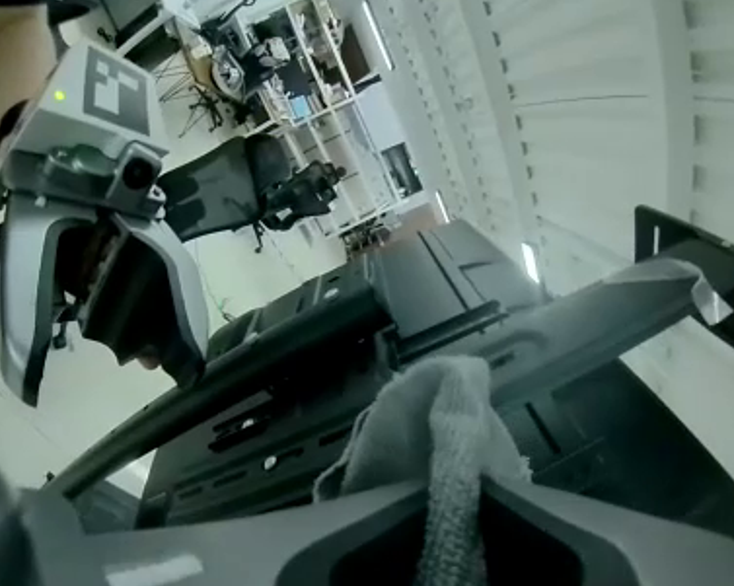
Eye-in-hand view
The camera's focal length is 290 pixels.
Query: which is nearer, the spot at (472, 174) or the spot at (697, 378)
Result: spot at (697, 378)
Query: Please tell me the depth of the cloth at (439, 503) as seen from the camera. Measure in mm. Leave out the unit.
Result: 79
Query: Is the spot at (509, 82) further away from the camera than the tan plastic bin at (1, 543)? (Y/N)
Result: Not found
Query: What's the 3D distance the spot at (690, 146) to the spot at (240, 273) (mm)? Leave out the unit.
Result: 3596
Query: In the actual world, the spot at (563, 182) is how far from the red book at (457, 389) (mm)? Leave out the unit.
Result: No red book in this image
